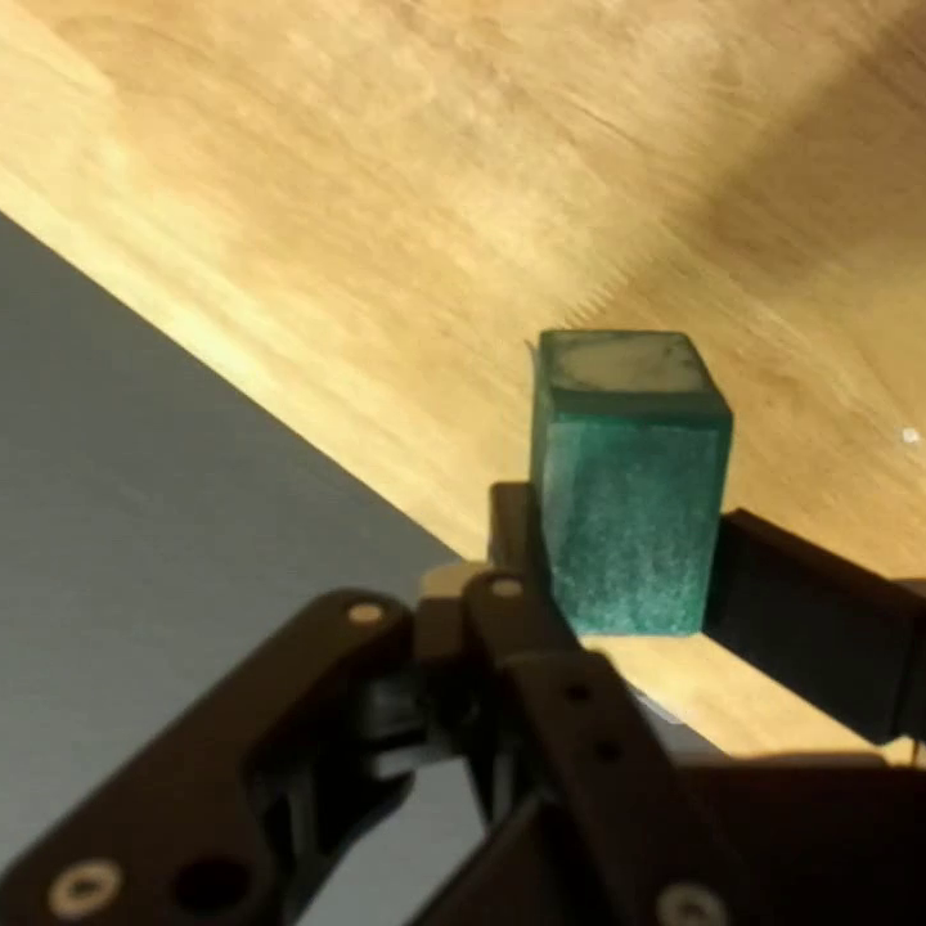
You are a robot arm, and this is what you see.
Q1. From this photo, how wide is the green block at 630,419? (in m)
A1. 0.030

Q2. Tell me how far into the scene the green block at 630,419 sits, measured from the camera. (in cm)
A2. 14.4

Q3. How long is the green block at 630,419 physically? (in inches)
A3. 2.2

